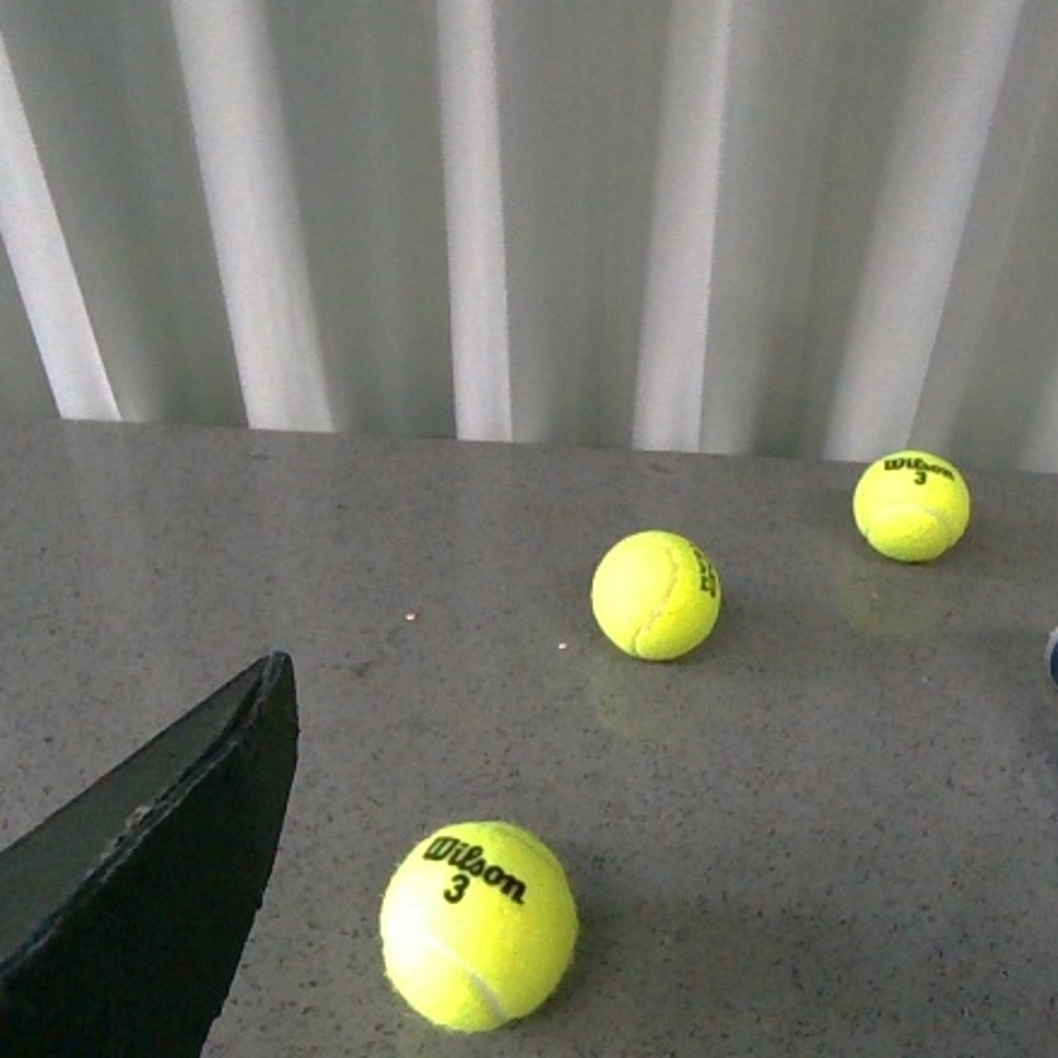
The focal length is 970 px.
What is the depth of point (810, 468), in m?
0.710
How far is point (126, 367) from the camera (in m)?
0.696
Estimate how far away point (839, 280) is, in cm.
65.9
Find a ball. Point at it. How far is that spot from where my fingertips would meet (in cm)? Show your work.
Where the fingertips would meet: at (678, 696), depth ~ 10.2 cm
Ball: at (480, 919), depth ~ 31.1 cm
Forward = object depth - fingertip depth = 31.1 - 10.2 = 20.9 cm
Right of the fingertips ~ -4.6 cm
Down from the fingertips ~ 11.7 cm
Straight-line distance = sqrt(forward**2 + right**2 + down**2) = sqrt(20.9**2 + (-4.6)**2 + 11.7**2) = 24.4 cm
